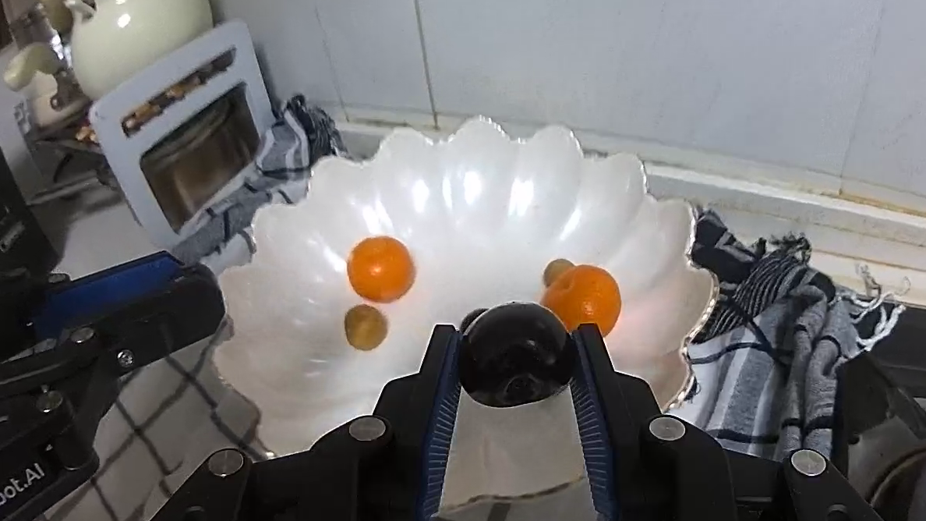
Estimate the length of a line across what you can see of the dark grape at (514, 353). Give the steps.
Physical size: about 2.5 cm
Opposite edges: (505, 304), (525, 403)
Apparent size = sqrt((525 - 505)^2 + (403 - 304)^2) = 101 px
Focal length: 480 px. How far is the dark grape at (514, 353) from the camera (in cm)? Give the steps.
Depth = focal length * physical size / apparent size = 480 * 2.5 / 101 = 11.9 cm
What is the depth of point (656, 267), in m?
0.281
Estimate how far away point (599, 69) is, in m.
0.332
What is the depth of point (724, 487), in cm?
6.1
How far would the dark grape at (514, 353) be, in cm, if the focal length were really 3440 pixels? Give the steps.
Depth = focal length * physical size / apparent size = 3440 * 2.5 / 101 = 85.1 cm
